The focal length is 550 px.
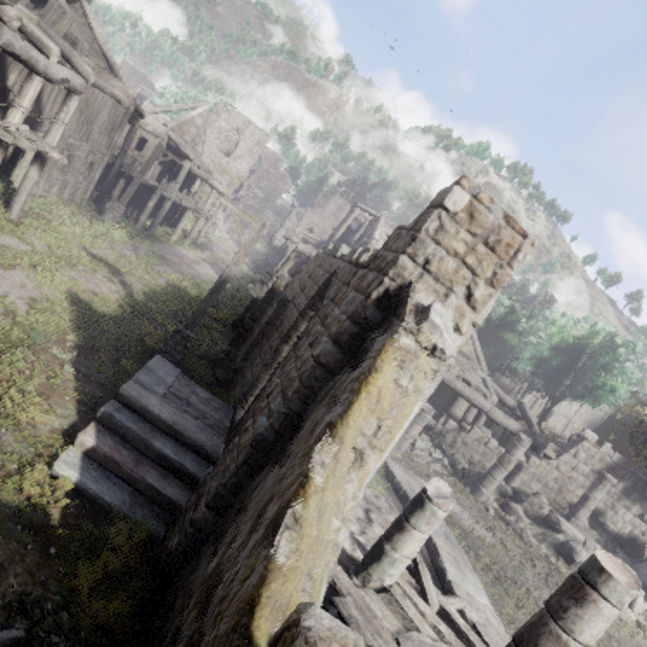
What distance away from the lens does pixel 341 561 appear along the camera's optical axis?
1018cm

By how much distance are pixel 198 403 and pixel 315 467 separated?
6986 mm

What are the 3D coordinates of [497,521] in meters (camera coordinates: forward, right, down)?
(19.67, 5.71, 6.58)

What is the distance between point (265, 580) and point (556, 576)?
1617 cm

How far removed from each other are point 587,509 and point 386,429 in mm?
18394

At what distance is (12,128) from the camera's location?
14.4m

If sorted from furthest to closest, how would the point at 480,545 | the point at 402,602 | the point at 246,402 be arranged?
the point at 480,545
the point at 246,402
the point at 402,602

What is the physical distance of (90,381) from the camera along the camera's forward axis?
11.5m

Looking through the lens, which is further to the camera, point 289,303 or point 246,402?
point 289,303

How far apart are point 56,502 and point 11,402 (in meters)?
2.07

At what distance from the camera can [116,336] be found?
14346 mm

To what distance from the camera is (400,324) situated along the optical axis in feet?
21.2

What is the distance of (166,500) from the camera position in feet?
30.5

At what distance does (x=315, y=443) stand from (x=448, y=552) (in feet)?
28.3

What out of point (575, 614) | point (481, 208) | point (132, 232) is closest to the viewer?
point (575, 614)

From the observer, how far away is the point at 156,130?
32.5 meters

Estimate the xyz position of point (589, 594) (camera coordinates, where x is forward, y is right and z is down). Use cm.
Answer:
(599, 261, 268)

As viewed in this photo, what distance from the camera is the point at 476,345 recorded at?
90.3 ft

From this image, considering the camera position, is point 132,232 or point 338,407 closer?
point 338,407

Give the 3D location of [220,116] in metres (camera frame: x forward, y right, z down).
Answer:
(51.59, -10.04, -19.99)

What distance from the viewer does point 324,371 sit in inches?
290

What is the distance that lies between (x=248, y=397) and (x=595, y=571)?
8.80 meters

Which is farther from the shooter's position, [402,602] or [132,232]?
[132,232]
